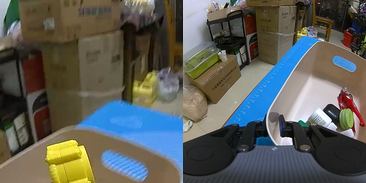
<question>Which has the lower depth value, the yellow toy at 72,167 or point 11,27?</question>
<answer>the yellow toy at 72,167</answer>
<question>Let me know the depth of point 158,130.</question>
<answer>21.5 inches</answer>
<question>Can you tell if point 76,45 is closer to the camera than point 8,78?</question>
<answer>yes</answer>
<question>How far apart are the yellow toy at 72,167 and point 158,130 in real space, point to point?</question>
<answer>18.7 inches</answer>
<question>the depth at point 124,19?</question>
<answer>47.0 inches</answer>
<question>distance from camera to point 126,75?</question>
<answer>53.5 inches</answer>
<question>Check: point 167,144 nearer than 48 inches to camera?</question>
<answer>yes</answer>
